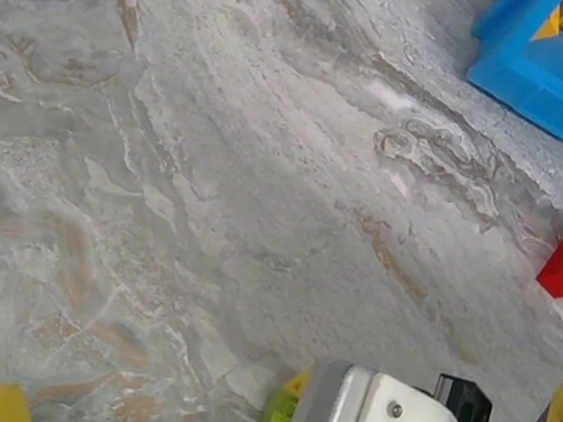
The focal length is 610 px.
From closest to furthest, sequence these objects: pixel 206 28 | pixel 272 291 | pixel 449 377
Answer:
pixel 449 377 → pixel 272 291 → pixel 206 28

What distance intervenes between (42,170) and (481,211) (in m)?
0.287

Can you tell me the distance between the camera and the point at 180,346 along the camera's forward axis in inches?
13.30

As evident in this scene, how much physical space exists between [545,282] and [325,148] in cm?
17.8

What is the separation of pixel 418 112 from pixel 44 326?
280 mm

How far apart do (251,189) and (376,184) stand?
86mm

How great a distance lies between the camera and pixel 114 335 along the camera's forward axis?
1.077 feet

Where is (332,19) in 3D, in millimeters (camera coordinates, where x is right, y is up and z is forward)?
(37, 137, 431)

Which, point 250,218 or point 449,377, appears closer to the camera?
point 449,377

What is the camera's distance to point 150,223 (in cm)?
35.1

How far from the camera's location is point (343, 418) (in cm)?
22.2

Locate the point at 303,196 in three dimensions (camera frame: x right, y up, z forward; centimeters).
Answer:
(1.4, 0.9, 38.6)

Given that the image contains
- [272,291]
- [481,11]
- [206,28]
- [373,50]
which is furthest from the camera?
[481,11]

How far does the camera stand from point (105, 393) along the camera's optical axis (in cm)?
32.0

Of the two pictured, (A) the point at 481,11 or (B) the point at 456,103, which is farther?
(A) the point at 481,11

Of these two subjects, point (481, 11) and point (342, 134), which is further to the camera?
point (481, 11)

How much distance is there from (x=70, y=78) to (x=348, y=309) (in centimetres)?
21.6

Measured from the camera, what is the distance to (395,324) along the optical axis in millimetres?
383

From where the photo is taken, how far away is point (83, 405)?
0.315 metres

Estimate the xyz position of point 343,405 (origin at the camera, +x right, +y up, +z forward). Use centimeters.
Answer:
(2.2, -7.0, 22.3)

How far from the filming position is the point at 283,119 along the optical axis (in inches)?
15.61

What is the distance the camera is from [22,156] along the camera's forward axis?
0.338m

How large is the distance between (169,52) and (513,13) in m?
0.231
